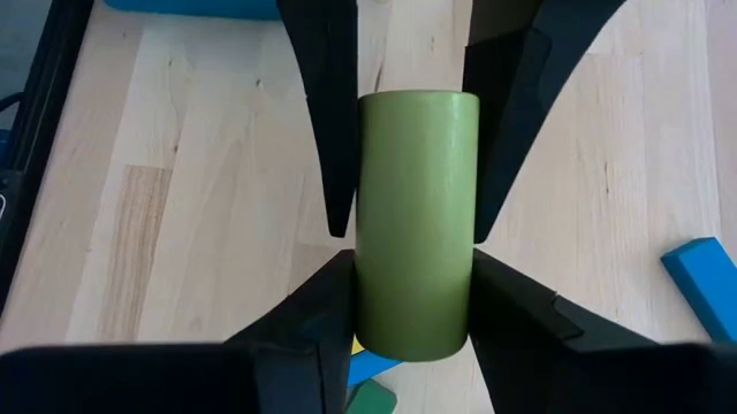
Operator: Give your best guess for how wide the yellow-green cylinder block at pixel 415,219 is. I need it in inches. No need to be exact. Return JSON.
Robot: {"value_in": 1}
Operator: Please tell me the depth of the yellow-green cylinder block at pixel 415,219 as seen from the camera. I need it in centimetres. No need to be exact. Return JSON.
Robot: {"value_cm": 8}
